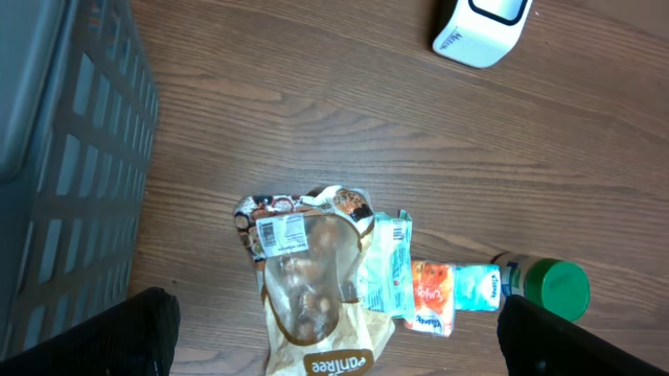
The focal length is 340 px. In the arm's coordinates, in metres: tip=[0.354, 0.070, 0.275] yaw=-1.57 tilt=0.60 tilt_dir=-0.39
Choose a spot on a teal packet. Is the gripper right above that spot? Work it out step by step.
Teal packet: pixel (384, 272)
Where the gripper would land: (268, 245)
Offset right in the image ~ 0.127 m
Offset up in the image ~ -0.031 m
Image right, in the arm's axes = (cos(yaw), sin(yaw)) = (cos(-1.57), sin(-1.57)) = (0.001, -1.000)
Image up, in the arm's axes = (-sin(yaw), cos(yaw)) = (1.000, 0.001)
Move = offset right * image right + offset up * image up = 0.127 * (0.001, -1.000) + (-0.031) * (1.000, 0.001) = (-0.031, -0.127) m
New position = tip + move = (0.354, 0.070) + (-0.031, -0.127) = (0.323, -0.057) m
Length of the move = sqrt((-0.031)**2 + (-0.127)**2) = 0.131 m
Lined up (within 0.02 m)? 0.131 >= 0.02, so no
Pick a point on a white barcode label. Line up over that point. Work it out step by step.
White barcode label: pixel (282, 234)
Where the gripper would land: (268, 245)
Offset right in the image ~ 0.013 m
Offset up in the image ~ 0.011 m
Image right, in the arm's axes = (cos(yaw), sin(yaw)) = (cos(-1.57), sin(-1.57)) = (0.001, -1.000)
Image up, in the arm's axes = (-sin(yaw), cos(yaw)) = (1.000, 0.001)
Move = offset right * image right + offset up * image up = 0.013 * (0.001, -1.000) + 0.011 * (1.000, 0.001) = (0.011, -0.013) m
New position = tip + move = (0.354, 0.070) + (0.011, -0.013) = (0.365, 0.057) m
Length of the move = sqrt(0.011**2 + (-0.013)**2) = 0.017 m
Lined up already (within 0.02 m)? 0.017 < 0.02, so yes
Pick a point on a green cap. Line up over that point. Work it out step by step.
Green cap: pixel (556, 281)
Where the gripper would land: (268, 245)
Offset right in the image ~ 0.298 m
Offset up in the image ~ -0.036 m
Image right, in the arm's axes = (cos(yaw), sin(yaw)) = (cos(-1.57), sin(-1.57)) = (0.001, -1.000)
Image up, in the arm's axes = (-sin(yaw), cos(yaw)) = (1.000, 0.001)
Move = offset right * image right + offset up * image up = 0.298 * (0.001, -1.000) + (-0.036) * (1.000, 0.001) = (-0.036, -0.298) m
New position = tip + move = (0.354, 0.070) + (-0.036, -0.298) = (0.318, -0.228) m
Length of the move = sqrt((-0.036)**2 + (-0.298)**2) = 0.300 m
Lined up already (within 0.02 m)? 0.300 >= 0.02, so no
